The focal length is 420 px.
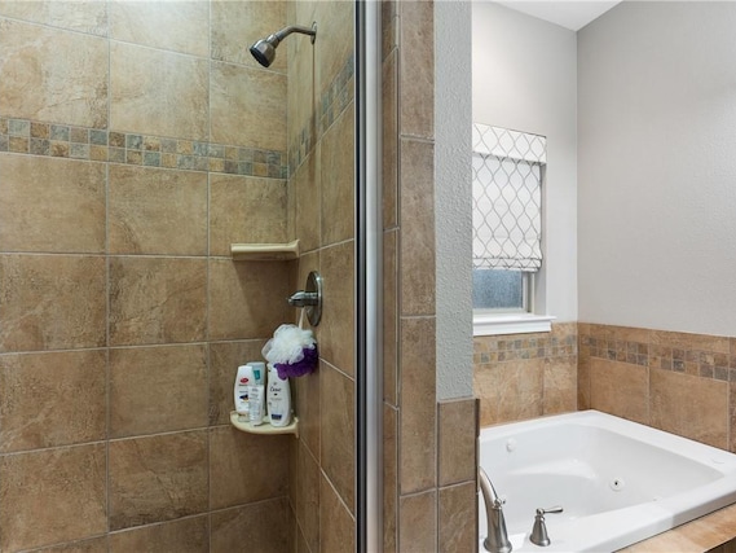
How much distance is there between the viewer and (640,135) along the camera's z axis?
1.88 metres

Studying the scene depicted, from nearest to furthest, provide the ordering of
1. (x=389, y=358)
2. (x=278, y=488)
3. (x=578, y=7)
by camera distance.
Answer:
1. (x=389, y=358)
2. (x=278, y=488)
3. (x=578, y=7)

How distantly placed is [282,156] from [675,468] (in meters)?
1.81

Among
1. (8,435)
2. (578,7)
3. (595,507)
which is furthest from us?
(578,7)

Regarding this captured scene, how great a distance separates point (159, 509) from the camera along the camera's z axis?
1243 millimetres

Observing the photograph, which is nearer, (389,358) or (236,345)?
(389,358)

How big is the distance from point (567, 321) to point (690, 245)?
0.66 metres

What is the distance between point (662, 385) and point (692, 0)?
5.28ft

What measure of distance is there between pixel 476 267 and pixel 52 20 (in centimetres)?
169

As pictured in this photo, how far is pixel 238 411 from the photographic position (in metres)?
1.27

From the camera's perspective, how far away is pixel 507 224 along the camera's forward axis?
2020 millimetres

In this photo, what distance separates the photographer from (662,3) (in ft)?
5.90

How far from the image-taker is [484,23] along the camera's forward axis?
196 centimetres

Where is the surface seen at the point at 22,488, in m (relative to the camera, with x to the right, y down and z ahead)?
(-0.88, 0.54, 1.11)

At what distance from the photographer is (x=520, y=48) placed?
2044mm

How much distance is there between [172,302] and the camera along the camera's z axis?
1250 millimetres

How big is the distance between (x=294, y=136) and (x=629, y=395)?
1.86m

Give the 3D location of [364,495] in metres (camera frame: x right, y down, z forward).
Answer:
(-0.01, 0.37, 0.71)

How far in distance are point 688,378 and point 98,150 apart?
225 centimetres

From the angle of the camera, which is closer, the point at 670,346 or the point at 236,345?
the point at 236,345

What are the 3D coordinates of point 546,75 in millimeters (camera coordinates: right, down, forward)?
(910, -1021, 2113)

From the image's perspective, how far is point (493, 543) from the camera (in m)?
1.02

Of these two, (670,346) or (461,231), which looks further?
(670,346)
